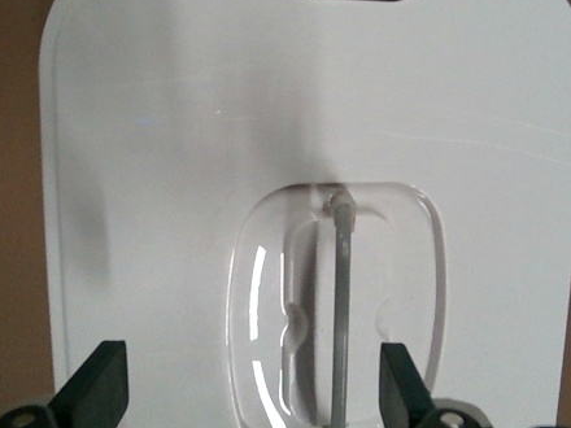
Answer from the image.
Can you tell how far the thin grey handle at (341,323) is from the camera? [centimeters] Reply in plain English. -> The depth of the thin grey handle at (341,323) is 21.7 cm.
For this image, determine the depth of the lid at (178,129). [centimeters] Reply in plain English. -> Along the camera's viewing axis, the lid at (178,129) is 19.1 cm out.
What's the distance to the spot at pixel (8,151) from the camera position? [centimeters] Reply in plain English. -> The spot at pixel (8,151) sits 31.9 cm from the camera.
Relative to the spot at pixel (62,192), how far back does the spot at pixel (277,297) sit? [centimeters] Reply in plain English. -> Depth-wise, the spot at pixel (277,297) exceeds the spot at pixel (62,192) by 3.0 cm.
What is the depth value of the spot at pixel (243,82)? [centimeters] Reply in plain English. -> The spot at pixel (243,82) has a depth from the camera of 19.2 cm.
